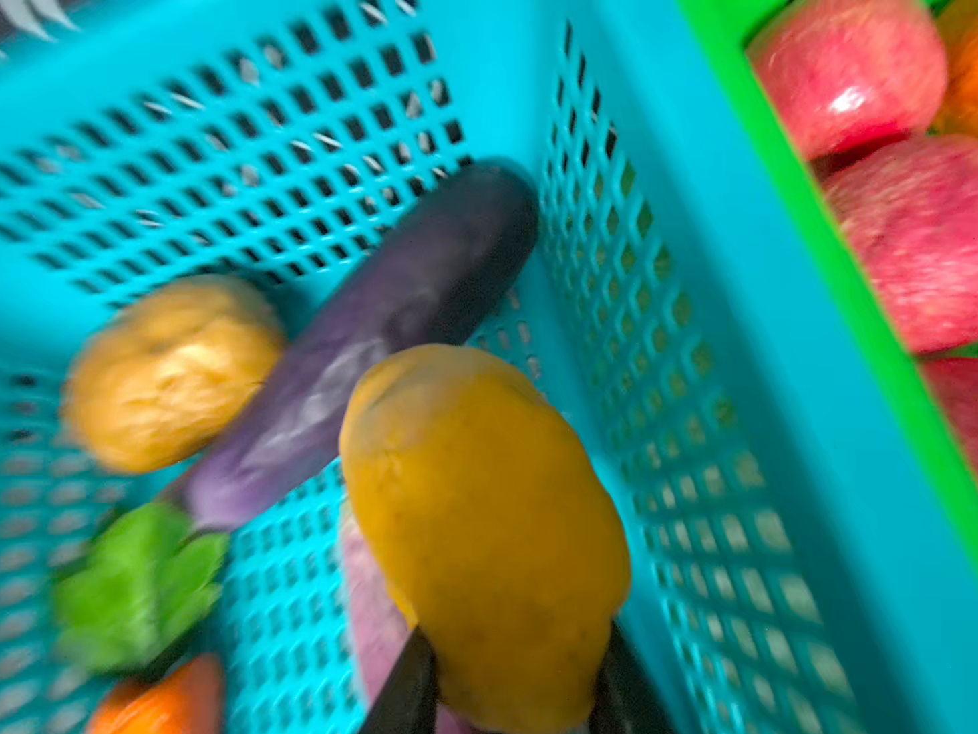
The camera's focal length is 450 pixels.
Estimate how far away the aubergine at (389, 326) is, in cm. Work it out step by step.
Real size ≈ 16.7 cm
Edges: (209, 528), (523, 178)
Apparent size = √((523 - 209)² + (528 - 178)²) = 470 px
Distance from the camera = focal length · real size / apparent size = 450 · 16.7 / 470 = 16.0 cm
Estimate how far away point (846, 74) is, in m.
0.127
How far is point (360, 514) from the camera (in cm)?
8.9
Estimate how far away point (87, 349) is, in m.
0.166
